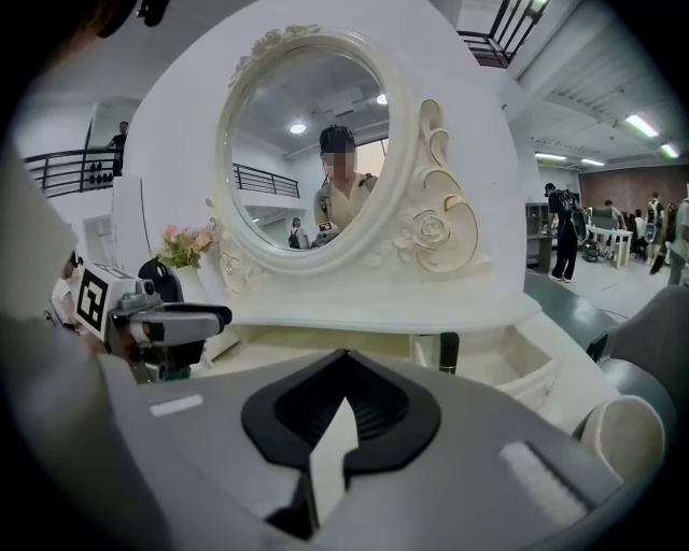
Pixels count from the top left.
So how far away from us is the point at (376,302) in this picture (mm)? Approx. 263mm.
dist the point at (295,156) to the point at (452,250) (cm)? Approx. 526.2cm.
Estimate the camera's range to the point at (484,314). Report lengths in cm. Approx. 16.4cm.
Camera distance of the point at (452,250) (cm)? Approx. 25.0cm.
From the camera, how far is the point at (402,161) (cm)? Approx. 22.8cm.
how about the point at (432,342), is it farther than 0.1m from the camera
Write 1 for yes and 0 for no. 1
